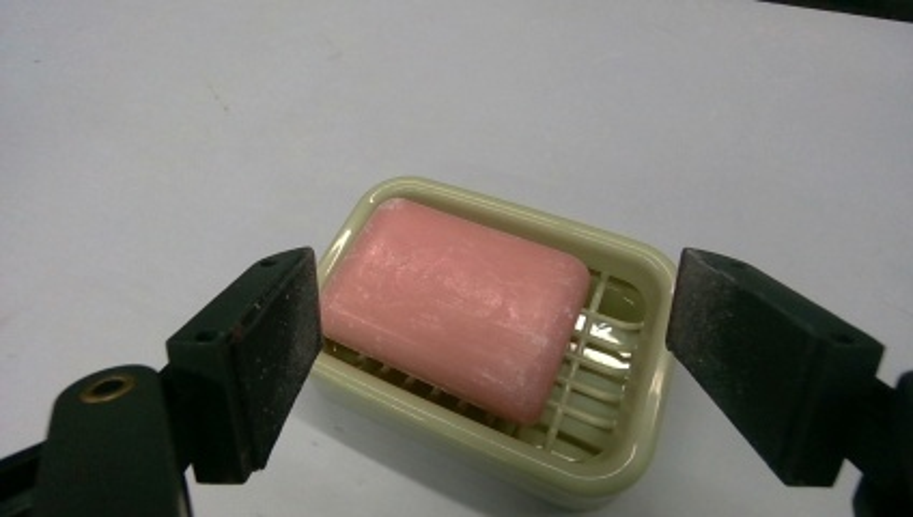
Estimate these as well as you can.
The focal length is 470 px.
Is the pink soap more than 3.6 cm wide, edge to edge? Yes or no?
Yes
